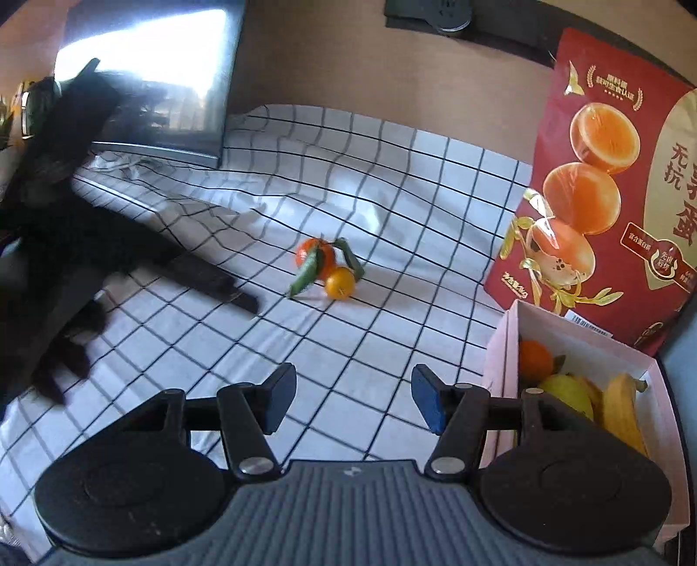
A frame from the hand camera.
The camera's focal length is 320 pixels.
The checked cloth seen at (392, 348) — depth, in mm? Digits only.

297

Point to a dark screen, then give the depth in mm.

(152, 87), 352 mm

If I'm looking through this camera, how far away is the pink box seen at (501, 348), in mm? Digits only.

253

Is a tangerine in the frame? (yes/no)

yes

